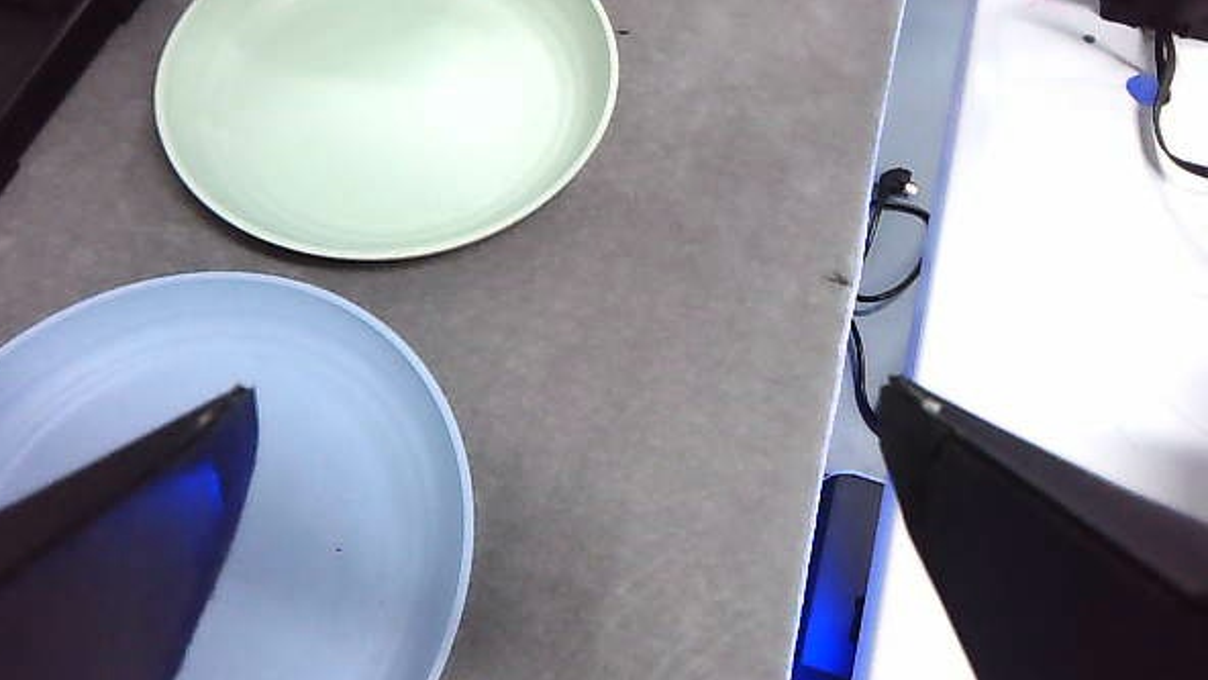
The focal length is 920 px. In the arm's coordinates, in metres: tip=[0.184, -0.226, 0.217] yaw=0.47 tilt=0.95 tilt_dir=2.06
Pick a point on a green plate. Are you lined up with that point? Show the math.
Green plate: at (351, 105)
Going straight down, the gripper lands at: (595, 665)
Gap right in the picture ≈ -0.105 m
Gap up in the picture ≈ 0.231 m
Picture right, in the arm's axes = (cos(yaw), sin(yaw)) = (cos(0.47), sin(0.47)) = (0.892, 0.453)
Picture up, in the arm's axes = (-sin(yaw), cos(yaw)) = (-0.453, 0.892)
Move = gap right * picture right + gap up * picture up = -0.105 * (0.892, 0.453) + 0.231 * (-0.453, 0.892) = (-0.198, 0.158) m
New position = tip + move = (0.184, -0.226) + (-0.198, 0.158) = (-0.014, -0.068) m
Length of the move = sqrt((-0.198)^2 + 0.158^2) = 0.253 m
Lined up (within 0.02 m)? 0.253 >= 0.02, so no
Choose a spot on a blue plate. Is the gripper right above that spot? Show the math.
Blue plate: at (343, 440)
Going straight down, the gripper lands at: (595, 665)
Gap right in the picture ≈ -0.089 m
Gap up in the picture ≈ 0.073 m
Picture right, in the arm's axes = (cos(yaw), sin(yaw)) = (cos(0.47), sin(0.47)) = (0.892, 0.453)
Picture up, in the arm's axes = (-sin(yaw), cos(yaw)) = (-0.453, 0.892)
Move = gap right * picture right + gap up * picture up = -0.089 * (0.892, 0.453) + 0.073 * (-0.453, 0.892) = (-0.112, 0.025) m
New position = tip + move = (0.184, -0.226) + (-0.112, 0.025) = (0.072, -0.201) m
Length of the move = sqrt((-0.112)^2 + 0.025^2) = 0.115 m
Lined up (within 0.02 m)? 0.115 >= 0.02, so no
